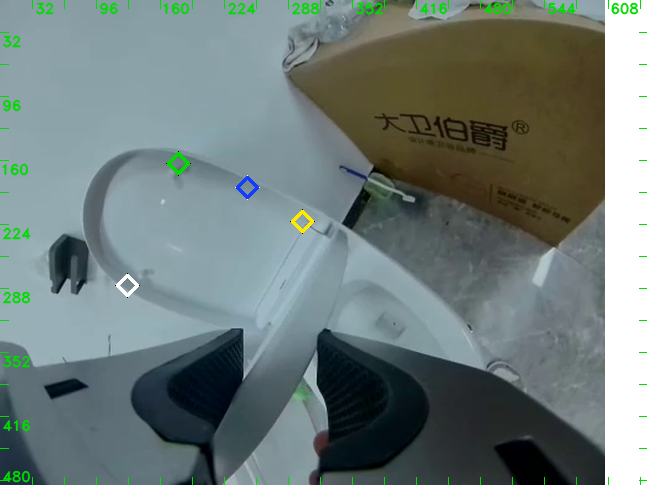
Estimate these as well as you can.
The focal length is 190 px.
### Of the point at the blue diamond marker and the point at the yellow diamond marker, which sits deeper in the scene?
the point at the yellow diamond marker

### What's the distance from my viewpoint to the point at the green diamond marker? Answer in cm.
29.9 centimetres

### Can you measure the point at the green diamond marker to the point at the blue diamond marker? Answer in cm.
14.6 centimetres

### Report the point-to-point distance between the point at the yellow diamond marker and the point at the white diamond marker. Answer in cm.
44.4 centimetres

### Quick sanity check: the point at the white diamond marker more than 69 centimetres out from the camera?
no

